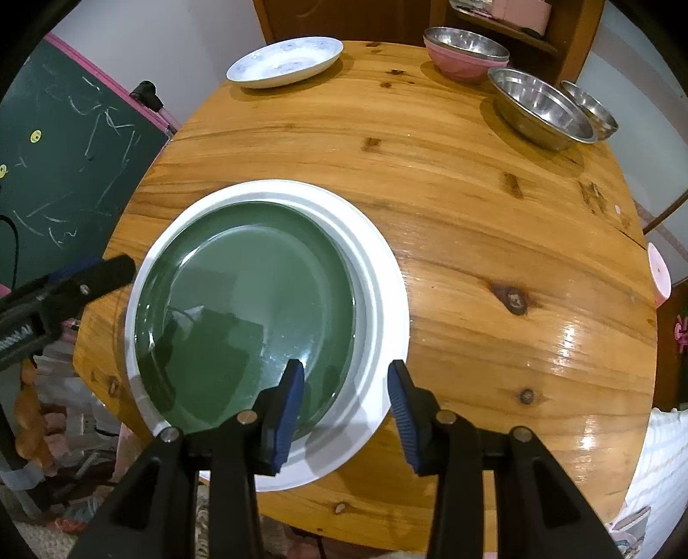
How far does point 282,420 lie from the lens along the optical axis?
0.247 ft

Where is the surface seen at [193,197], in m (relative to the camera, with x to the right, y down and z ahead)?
(-0.151, -0.085, 0.229)

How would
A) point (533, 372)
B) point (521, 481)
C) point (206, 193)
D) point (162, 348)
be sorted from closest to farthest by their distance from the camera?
point (521, 481), point (533, 372), point (162, 348), point (206, 193)

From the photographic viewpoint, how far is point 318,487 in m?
0.133

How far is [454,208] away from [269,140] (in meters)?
0.195

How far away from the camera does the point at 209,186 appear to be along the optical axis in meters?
0.231

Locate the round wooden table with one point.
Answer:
(495, 224)

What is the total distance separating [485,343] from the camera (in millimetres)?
157

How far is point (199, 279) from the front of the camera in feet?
0.604

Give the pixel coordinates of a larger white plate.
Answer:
(383, 294)

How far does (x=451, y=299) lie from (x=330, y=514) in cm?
17.0

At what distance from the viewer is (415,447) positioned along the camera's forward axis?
63 mm

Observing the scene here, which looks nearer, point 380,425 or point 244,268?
point 380,425

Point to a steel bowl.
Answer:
(466, 55)

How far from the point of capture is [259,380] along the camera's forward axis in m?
0.151

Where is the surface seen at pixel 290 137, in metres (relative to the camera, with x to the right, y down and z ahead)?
(-0.055, -0.147, 0.242)

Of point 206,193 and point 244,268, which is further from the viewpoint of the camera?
point 206,193

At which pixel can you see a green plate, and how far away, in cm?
(240, 315), 17.0 cm

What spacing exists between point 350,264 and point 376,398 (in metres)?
0.083

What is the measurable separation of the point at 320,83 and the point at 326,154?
0.158 metres

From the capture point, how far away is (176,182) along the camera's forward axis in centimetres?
24.3

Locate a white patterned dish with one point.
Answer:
(283,61)
